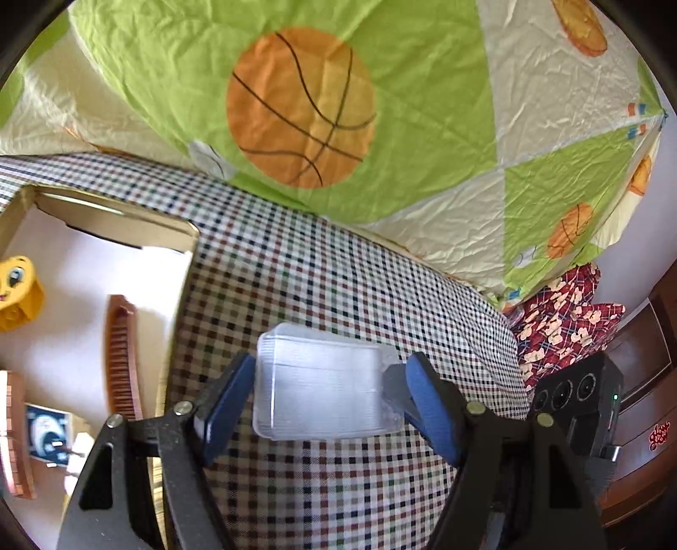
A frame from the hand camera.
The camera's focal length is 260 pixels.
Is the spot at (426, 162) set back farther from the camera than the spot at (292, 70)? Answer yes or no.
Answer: yes
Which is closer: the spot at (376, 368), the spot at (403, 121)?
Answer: spot at (376, 368)
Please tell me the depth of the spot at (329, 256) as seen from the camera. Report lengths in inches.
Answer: 12.0
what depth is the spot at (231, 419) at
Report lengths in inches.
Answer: 3.1
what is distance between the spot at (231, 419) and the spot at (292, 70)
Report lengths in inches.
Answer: 9.6
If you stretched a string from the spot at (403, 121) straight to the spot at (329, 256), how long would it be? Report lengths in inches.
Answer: 6.9
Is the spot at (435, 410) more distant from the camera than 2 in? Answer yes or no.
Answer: yes
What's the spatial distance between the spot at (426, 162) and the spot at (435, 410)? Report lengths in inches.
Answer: 10.3
